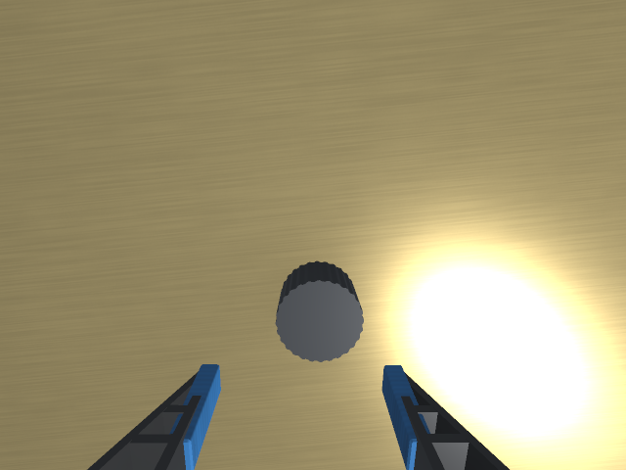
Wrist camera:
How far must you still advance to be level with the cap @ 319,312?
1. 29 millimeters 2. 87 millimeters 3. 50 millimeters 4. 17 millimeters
3.
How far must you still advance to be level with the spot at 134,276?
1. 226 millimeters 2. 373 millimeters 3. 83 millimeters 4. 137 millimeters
3.
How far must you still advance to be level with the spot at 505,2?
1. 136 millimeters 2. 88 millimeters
2.
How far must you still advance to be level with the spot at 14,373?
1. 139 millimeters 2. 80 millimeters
2.
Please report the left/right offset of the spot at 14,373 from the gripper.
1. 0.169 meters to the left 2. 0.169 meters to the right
1.
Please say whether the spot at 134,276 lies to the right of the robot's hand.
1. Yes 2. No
2.
